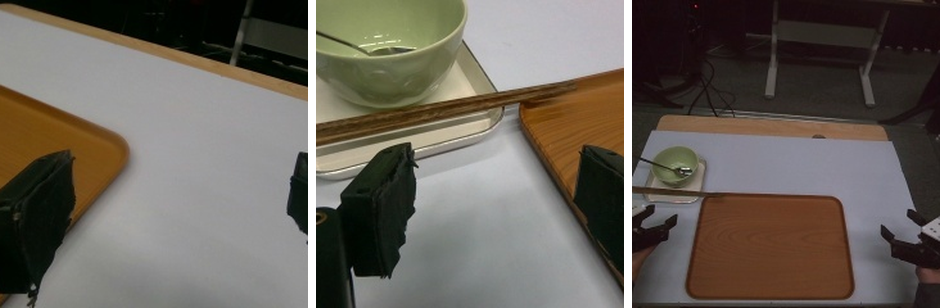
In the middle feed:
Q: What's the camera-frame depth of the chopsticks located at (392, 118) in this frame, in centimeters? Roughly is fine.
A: 19 centimeters
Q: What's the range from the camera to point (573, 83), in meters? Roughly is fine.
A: 0.23 meters
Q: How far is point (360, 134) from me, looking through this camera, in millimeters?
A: 180 millimeters
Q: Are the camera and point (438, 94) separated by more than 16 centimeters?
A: yes
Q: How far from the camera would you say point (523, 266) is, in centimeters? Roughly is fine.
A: 16 centimeters
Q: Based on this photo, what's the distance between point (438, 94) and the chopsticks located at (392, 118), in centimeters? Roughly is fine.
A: 6 centimeters
